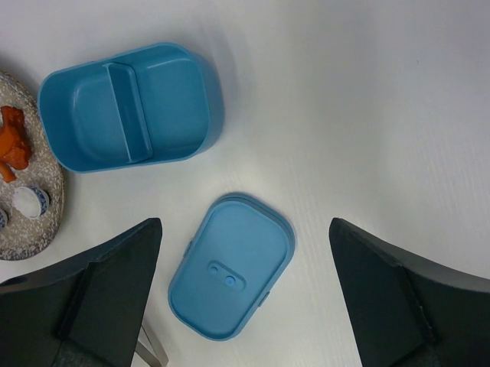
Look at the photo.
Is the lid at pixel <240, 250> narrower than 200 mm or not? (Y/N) Y
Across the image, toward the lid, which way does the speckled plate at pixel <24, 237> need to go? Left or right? Right
